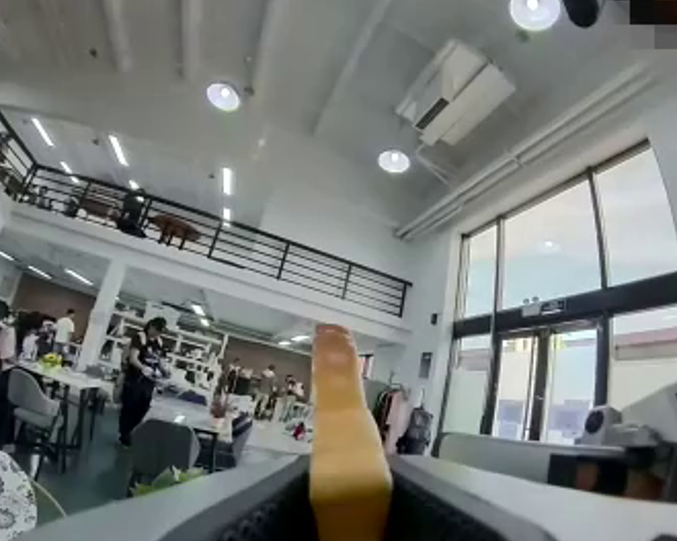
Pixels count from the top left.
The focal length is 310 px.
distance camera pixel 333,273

About 5.772 metres.

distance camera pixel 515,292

About 3.981 metres.

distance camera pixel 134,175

About 7.247 metres.

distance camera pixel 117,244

About 4.382 metres.

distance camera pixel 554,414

About 2.798 metres.

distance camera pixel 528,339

About 3.560 metres.

